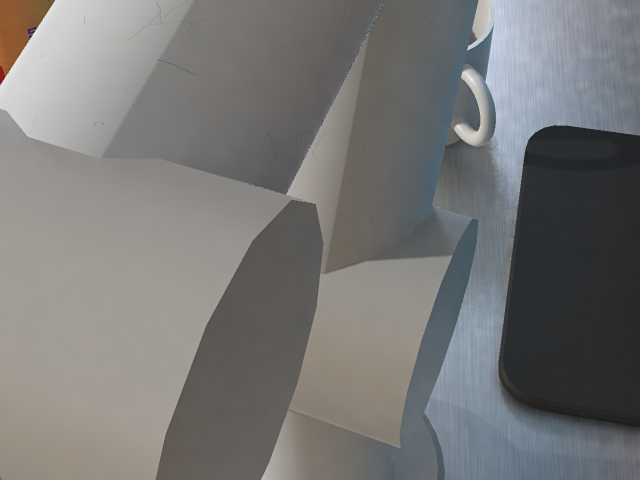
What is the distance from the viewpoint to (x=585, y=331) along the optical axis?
73.9 centimetres

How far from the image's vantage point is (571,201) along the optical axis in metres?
0.80

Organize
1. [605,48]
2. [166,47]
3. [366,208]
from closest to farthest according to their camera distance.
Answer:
[166,47] < [366,208] < [605,48]

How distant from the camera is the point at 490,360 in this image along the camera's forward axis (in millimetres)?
739

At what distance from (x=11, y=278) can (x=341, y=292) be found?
23.5 cm

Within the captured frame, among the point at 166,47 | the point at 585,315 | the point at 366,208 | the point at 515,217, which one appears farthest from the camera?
the point at 515,217

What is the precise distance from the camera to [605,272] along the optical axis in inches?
30.10

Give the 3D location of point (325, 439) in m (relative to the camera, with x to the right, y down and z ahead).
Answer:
(0.002, 0.090, 0.553)

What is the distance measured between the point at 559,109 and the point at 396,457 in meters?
0.32

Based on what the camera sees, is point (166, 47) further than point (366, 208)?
No

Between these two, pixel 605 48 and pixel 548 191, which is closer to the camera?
pixel 548 191

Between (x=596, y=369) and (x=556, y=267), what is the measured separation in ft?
0.25

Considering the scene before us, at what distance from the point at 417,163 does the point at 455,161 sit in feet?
1.22

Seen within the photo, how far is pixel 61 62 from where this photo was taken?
0.29 meters

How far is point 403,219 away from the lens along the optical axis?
1.565ft

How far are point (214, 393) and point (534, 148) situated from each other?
0.59m

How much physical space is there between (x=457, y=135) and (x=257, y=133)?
55.2 centimetres

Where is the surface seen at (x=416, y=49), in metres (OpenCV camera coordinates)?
(0.034, -0.068, 0.436)

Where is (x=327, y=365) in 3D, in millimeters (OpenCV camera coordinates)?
(3, 49, 479)

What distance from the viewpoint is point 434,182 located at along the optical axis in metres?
0.49

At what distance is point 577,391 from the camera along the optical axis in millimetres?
714

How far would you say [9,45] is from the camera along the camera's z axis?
2.656 feet

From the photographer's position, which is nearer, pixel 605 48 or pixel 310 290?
pixel 310 290
